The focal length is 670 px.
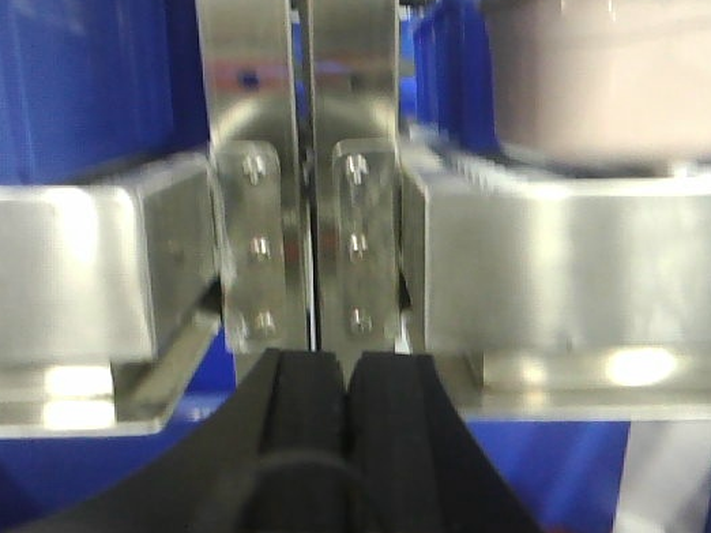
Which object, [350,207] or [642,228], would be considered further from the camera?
[350,207]

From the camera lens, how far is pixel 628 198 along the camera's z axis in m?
0.257

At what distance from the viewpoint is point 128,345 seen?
0.871ft

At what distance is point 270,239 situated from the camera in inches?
15.26

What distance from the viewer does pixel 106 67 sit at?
0.516 meters

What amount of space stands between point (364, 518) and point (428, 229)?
19.5 cm

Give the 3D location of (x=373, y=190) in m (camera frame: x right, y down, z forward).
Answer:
(0.010, -0.043, 0.375)

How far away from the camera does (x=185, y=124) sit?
690 millimetres

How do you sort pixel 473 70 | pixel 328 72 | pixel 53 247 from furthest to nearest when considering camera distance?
pixel 473 70
pixel 328 72
pixel 53 247

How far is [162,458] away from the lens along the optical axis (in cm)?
7.9

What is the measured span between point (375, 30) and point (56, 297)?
0.220 m

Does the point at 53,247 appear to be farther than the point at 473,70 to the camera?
No

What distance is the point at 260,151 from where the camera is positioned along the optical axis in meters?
0.371

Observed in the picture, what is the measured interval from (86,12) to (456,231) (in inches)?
14.52

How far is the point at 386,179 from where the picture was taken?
371 mm

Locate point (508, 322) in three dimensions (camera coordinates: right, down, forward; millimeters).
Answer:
(60, 22, 269)

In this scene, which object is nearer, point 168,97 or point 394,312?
point 394,312

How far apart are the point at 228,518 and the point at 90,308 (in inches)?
8.32

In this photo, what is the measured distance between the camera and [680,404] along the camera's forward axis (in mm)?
295

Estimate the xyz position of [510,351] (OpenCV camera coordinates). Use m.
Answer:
(0.061, 0.034, 0.272)

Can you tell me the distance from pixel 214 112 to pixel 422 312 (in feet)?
0.571

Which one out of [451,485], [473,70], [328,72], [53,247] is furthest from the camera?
[473,70]
